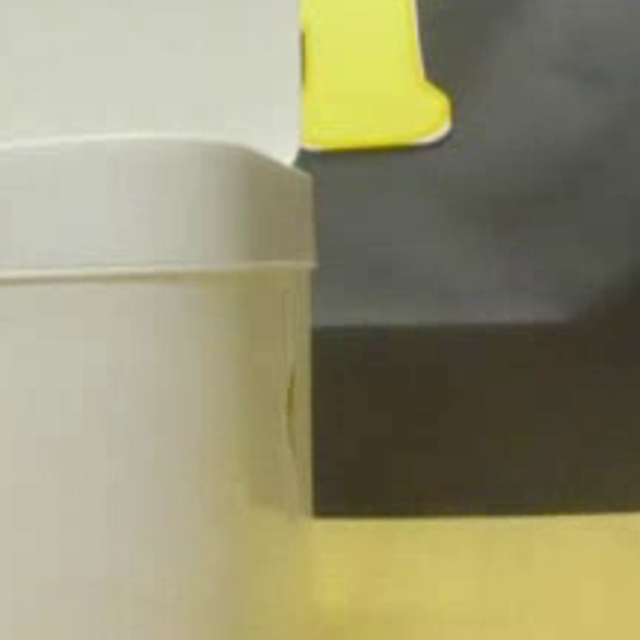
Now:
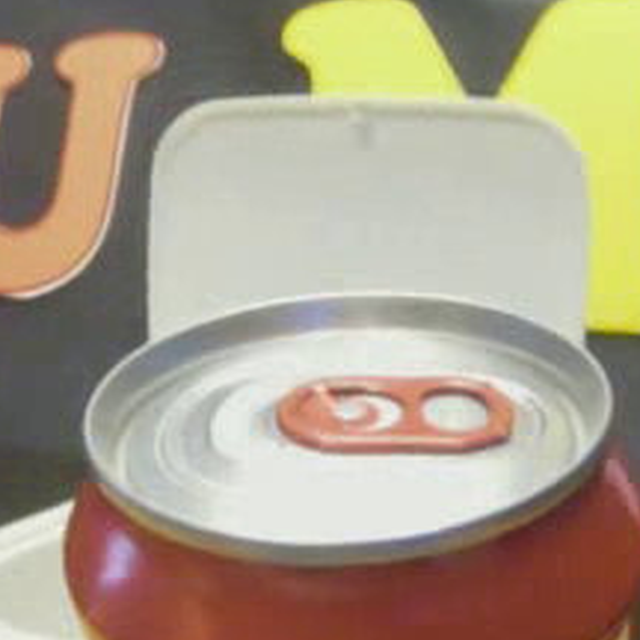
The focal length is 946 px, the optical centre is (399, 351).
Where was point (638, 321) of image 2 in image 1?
[405, 134]
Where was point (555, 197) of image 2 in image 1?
out of view
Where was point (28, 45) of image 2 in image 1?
out of view
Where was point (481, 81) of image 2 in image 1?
out of view
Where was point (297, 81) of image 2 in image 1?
out of view
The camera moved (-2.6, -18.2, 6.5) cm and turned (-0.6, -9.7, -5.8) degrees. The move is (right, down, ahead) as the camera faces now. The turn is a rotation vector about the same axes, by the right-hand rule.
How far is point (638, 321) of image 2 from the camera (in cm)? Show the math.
In image 1: (405, 134)
Lens distortion: too large to triangulate
Depth ~ 70.5 cm
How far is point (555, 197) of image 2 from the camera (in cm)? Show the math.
In image 1: out of view, so can't triangulate
Depth ~ 37.1 cm
